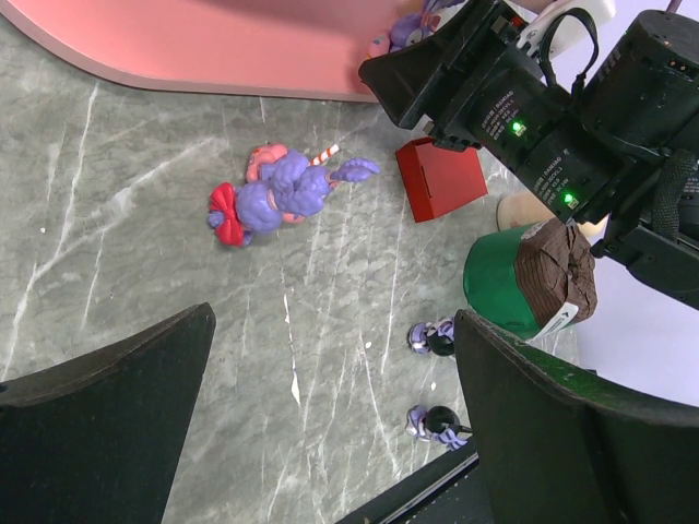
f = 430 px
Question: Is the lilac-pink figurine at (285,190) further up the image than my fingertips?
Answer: Yes

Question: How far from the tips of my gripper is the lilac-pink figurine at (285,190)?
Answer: 5.4 in

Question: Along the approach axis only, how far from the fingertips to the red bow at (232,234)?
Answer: 4.7 in

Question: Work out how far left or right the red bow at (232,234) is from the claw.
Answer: Left: 3.0 in

